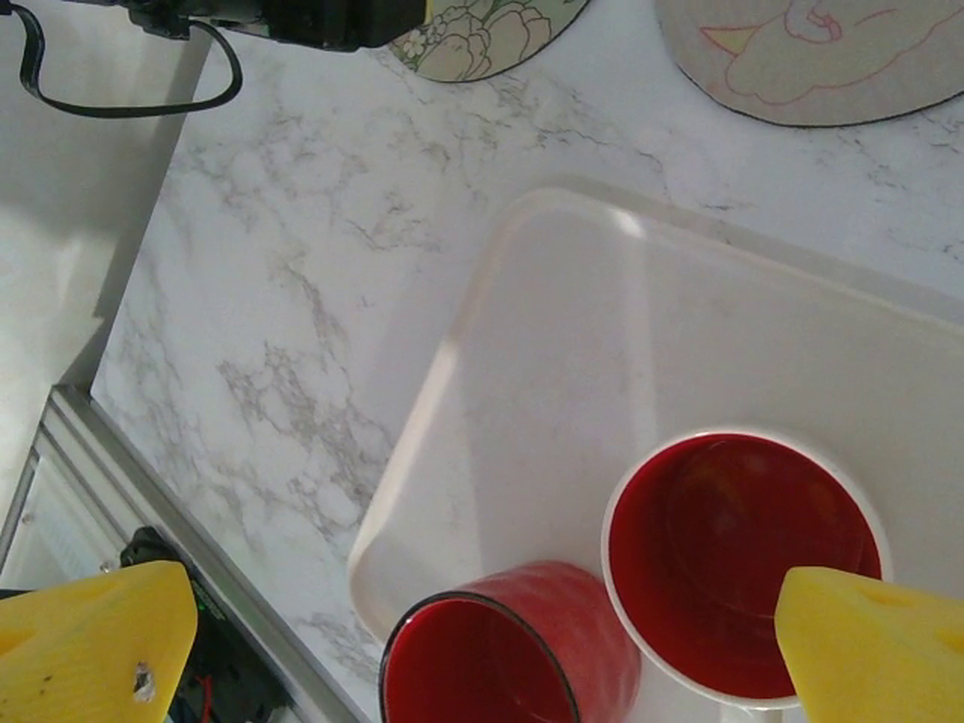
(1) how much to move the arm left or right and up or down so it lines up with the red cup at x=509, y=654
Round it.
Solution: 0.01 metres to the right, 0.18 metres down
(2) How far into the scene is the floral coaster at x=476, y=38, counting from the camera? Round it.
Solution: 0.35 metres
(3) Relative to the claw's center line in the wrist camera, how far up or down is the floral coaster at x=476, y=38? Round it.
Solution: 0.10 metres up
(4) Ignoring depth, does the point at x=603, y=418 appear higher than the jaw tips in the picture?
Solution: yes
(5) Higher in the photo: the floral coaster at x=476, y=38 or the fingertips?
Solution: the floral coaster at x=476, y=38
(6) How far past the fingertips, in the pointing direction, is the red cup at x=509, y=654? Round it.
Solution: 0.14 metres
